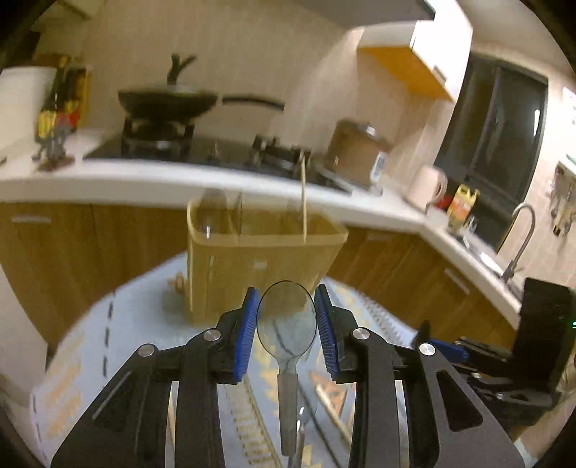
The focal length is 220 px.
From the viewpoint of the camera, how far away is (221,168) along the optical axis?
450 mm

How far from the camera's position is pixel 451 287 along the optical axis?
66.4 centimetres

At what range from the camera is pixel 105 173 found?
27.3cm

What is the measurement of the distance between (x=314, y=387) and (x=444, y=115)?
5.241 feet

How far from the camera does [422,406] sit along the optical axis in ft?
0.15

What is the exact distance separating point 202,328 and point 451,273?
84.0 cm

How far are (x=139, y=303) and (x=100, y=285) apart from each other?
0.28 metres

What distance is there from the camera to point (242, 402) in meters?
0.19

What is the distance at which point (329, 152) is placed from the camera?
0.87 m

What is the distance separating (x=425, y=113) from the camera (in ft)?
3.29

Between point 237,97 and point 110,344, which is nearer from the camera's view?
point 110,344

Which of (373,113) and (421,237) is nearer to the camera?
(421,237)

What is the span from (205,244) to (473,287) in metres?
0.86

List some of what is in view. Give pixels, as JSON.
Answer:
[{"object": "clear spoon", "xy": [287, 324]}]

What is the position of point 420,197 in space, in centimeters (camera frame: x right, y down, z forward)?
(67.0, -20.8, 96.3)

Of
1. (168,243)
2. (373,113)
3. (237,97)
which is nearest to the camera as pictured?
(168,243)

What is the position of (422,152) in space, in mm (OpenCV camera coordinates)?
(846, -540, 1128)

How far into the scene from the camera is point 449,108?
988mm
